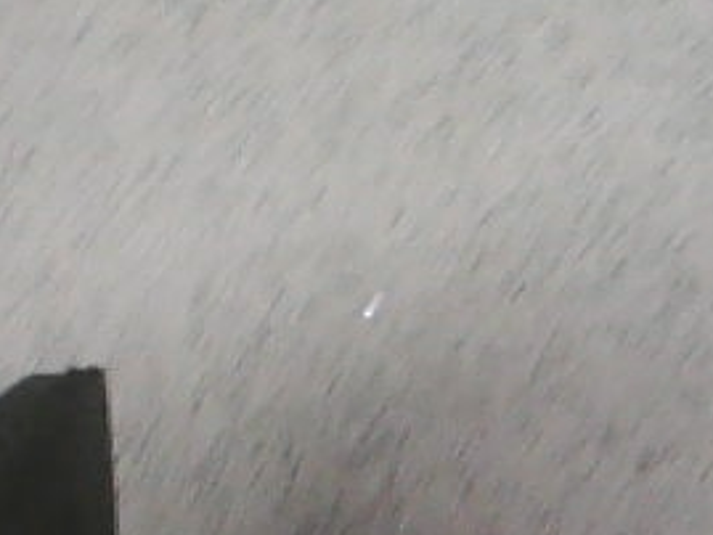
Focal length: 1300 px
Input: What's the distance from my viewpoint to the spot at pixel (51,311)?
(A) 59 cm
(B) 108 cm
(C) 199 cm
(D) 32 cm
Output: D
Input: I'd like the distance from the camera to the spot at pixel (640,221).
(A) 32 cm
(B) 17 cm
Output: A
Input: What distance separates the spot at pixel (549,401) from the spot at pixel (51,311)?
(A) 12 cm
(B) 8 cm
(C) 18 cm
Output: A
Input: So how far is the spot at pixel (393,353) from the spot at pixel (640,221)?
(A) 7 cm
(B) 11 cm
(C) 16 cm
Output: A
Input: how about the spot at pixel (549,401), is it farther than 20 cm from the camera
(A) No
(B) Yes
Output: B
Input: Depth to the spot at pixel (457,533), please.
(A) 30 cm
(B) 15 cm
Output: A
